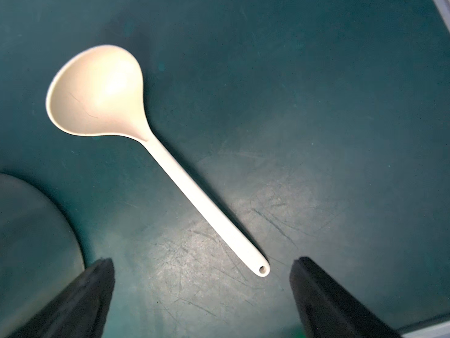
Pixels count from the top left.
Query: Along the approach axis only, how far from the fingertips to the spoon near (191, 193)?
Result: around 11.7 cm
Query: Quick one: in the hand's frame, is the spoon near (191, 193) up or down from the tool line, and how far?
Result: down: 3.9 cm
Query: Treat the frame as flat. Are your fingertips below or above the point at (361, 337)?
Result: above
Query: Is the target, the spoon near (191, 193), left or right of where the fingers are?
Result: left
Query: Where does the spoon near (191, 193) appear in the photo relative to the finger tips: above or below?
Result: above
